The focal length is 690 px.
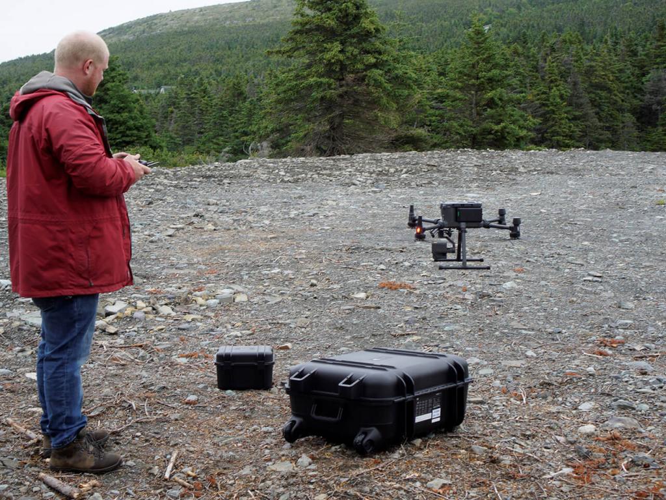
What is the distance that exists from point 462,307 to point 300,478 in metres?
3.36

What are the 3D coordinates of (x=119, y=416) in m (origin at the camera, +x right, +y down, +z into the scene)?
(-1.18, 0.92, 3.80)

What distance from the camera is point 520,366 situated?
181 inches

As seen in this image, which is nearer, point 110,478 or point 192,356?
point 110,478

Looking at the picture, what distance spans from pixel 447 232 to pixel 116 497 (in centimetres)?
568

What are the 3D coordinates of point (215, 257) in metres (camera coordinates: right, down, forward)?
(-1.44, 0.09, 8.42)

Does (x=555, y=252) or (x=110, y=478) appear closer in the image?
(x=110, y=478)

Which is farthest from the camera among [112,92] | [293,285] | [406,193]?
[112,92]

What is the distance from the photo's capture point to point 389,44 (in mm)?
23438

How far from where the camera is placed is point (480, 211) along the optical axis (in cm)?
739

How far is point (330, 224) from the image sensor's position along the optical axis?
1057 centimetres

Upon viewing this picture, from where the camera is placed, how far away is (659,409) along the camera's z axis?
372 centimetres

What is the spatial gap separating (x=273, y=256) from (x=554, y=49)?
7202 cm

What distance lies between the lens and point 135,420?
12.3 ft

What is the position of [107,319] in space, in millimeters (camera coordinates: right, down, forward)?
(-1901, 590, 5793)

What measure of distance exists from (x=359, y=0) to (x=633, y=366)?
20588 mm

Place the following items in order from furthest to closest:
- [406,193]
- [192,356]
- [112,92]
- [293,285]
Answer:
[112,92] > [406,193] > [293,285] > [192,356]

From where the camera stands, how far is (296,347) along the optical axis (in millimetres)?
5160

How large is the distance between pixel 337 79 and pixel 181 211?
520 inches

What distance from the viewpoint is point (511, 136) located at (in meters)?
35.4

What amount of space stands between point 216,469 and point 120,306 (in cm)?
323

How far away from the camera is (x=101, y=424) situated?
12.1ft

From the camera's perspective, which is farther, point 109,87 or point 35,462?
point 109,87
